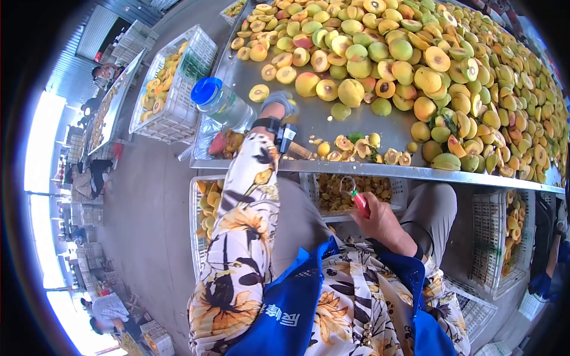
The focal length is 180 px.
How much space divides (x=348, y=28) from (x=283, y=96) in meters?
0.300

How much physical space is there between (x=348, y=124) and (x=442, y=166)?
26.2cm

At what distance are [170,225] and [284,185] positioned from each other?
4.058 feet

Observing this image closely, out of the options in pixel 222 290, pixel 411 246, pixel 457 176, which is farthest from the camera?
pixel 457 176

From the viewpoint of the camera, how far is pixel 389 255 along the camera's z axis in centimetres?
30.4

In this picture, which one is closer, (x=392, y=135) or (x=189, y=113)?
(x=392, y=135)

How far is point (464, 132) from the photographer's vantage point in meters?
0.299

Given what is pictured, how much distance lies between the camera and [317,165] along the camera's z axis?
0.405m

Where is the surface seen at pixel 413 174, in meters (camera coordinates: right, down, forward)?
(0.248, -0.021, 0.352)

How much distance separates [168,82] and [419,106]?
82.3 centimetres

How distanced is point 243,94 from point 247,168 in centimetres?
44.6

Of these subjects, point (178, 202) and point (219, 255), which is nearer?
point (219, 255)

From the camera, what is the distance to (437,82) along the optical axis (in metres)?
0.287

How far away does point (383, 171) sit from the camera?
36.8 centimetres

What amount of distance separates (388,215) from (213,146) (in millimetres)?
481

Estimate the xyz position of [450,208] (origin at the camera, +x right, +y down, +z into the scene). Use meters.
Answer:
(0.349, 0.057, 0.319)

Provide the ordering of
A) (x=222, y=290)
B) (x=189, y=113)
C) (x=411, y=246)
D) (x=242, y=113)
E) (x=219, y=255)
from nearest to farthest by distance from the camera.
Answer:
(x=222, y=290), (x=219, y=255), (x=411, y=246), (x=242, y=113), (x=189, y=113)

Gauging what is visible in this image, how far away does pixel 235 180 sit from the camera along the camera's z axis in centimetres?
27.0

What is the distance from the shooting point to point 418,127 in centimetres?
37.3

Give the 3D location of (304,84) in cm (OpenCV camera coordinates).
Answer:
(0.6, -27.4, 44.8)

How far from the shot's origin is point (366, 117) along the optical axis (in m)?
0.437

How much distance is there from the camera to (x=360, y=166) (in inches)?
15.01
